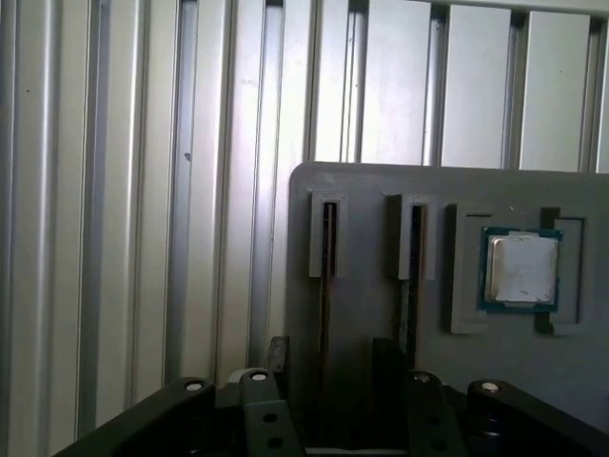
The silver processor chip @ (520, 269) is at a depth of 16.5cm.
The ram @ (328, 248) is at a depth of 16.4cm.
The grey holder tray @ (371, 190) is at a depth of 17.2cm.
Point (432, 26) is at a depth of 18.3cm.
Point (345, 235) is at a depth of 16.6cm.
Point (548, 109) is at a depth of 18.2cm.
